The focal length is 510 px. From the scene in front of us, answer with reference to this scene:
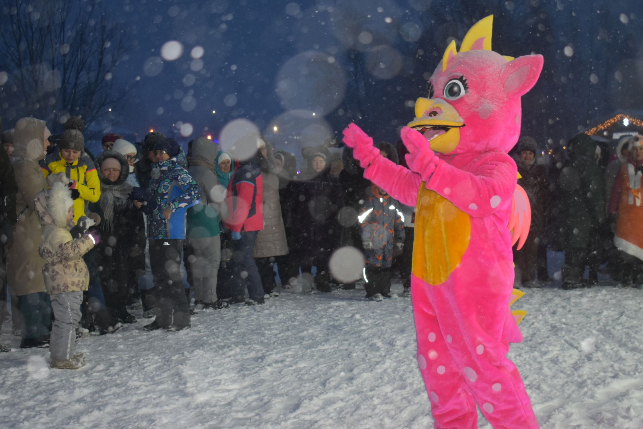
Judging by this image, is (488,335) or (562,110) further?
(562,110)

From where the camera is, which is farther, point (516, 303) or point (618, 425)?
point (516, 303)

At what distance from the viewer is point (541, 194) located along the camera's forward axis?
690cm

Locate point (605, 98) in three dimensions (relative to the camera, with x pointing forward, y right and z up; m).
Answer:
(16.61, 9.24, 3.78)

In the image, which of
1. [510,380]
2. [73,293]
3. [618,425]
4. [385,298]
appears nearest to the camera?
[510,380]

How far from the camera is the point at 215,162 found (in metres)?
6.15

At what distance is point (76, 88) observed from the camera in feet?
50.6

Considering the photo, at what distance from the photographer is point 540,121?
15789 mm

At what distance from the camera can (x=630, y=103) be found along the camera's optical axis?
1717 centimetres

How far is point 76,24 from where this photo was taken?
14.8 metres

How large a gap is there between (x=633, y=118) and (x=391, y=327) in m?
20.1

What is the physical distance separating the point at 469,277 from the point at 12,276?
3.83m

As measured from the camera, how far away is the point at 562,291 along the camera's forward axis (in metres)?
6.40

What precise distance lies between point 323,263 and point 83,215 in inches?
144

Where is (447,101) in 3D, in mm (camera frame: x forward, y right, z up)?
(2346, 579, 517)

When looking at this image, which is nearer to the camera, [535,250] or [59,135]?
[59,135]

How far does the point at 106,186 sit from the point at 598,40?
648 inches

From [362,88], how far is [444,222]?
19.7 m

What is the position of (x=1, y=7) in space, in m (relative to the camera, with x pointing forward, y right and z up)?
(13.77, -8.61, 5.57)

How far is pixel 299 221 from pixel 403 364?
3.98m

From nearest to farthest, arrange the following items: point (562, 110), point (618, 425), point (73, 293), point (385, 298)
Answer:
point (618, 425)
point (73, 293)
point (385, 298)
point (562, 110)

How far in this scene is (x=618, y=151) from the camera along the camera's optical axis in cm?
674

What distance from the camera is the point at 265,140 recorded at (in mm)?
6441
